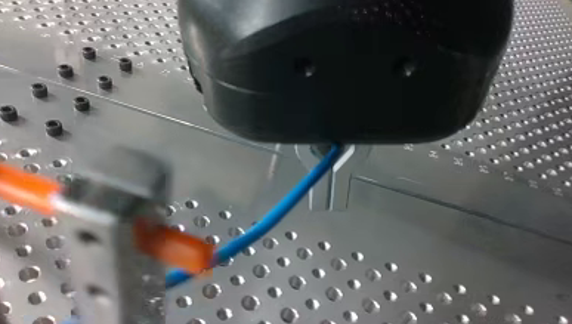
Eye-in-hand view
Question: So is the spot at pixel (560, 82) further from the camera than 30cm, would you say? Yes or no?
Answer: Yes.

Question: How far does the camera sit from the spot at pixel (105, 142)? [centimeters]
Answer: 28.4cm.

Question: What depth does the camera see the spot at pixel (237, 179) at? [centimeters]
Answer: 28.3cm.

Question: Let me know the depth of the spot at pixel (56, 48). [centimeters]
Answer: 35.3cm.

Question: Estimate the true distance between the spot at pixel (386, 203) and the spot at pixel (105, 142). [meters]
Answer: 0.183m.

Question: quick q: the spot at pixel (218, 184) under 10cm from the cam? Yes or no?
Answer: No.

